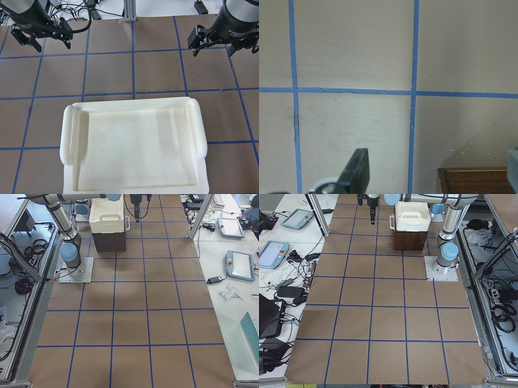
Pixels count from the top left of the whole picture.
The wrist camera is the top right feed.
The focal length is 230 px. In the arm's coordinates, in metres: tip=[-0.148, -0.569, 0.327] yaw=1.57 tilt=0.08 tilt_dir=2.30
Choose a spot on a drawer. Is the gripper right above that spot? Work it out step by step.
Drawer: pixel (498, 189)
Where the gripper would land: (421, 89)
Gap right in the picture ~ 0.134 m
Gap up in the picture ~ -0.176 m
Picture right, in the arm's axes = (cos(yaw), sin(yaw)) = (cos(1.57), sin(1.57)) = (0.001, 1.000)
Picture up, in the arm's axes = (-sin(yaw), cos(yaw)) = (-1.000, 0.001)
Move = gap right * picture right + gap up * picture up = 0.134 * (0.001, 1.000) + (-0.176) * (-1.000, 0.001) = (0.176, 0.134) m
New position = tip + move = (-0.148, -0.569) + (0.176, 0.134) = (0.028, -0.435) m
Length of the move = sqrt(0.176**2 + 0.134**2) = 0.221 m
Lined up (within 0.02 m)? 0.221 >= 0.02, so no
